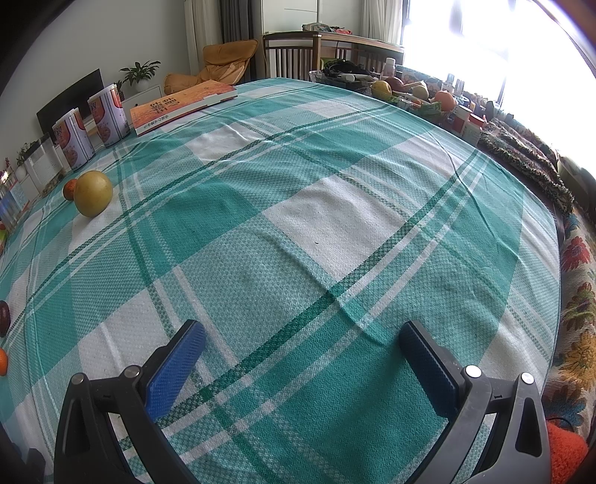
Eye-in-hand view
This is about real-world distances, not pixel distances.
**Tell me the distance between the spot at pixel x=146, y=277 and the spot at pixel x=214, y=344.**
7.0 centimeters

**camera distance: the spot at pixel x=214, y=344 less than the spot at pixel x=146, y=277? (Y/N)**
Y

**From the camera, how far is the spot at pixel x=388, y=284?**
12.6 centimeters

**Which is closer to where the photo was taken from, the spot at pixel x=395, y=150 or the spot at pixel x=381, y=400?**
The spot at pixel x=381, y=400

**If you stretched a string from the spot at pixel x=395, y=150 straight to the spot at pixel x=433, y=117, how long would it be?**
38.6 centimeters

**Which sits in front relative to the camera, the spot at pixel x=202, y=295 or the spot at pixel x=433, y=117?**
The spot at pixel x=202, y=295

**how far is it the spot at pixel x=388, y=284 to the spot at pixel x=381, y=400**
6.5 centimeters

